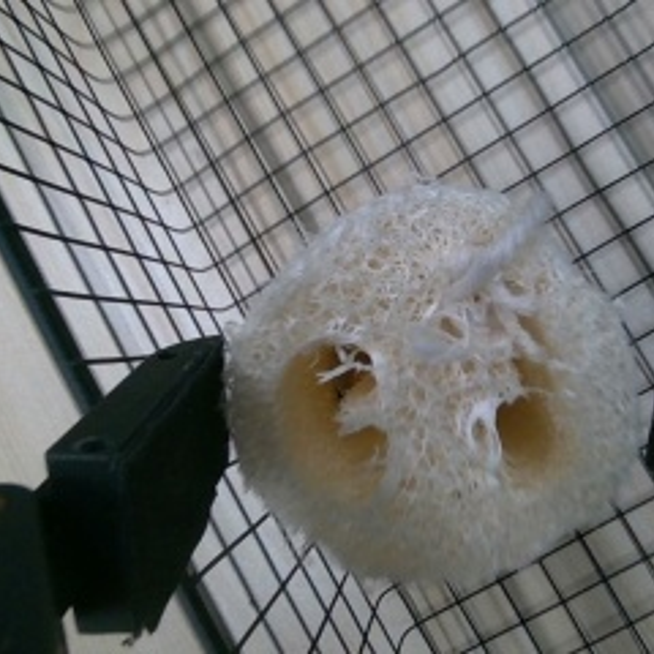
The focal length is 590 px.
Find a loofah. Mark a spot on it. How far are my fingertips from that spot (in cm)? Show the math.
Where the fingertips would meet: at (427, 361), depth ≈ 11.2 cm
Loofah: at (431, 366), depth ≈ 8.5 cm
Ahead = object depth − fingertip depth = 8.5 − 11.2 = -2.7 cm
Right of the fingertips ≈ -0.1 cm
Down from the fingertips ≈ -0.1 cm
Total distance = √(ahead² + right² + down²) = √((-2.7)² + (-0.1)² + (-0.1)²) = 2.7 cm
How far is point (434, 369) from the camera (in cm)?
8.5
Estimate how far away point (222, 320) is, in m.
0.176
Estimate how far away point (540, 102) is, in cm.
16.4
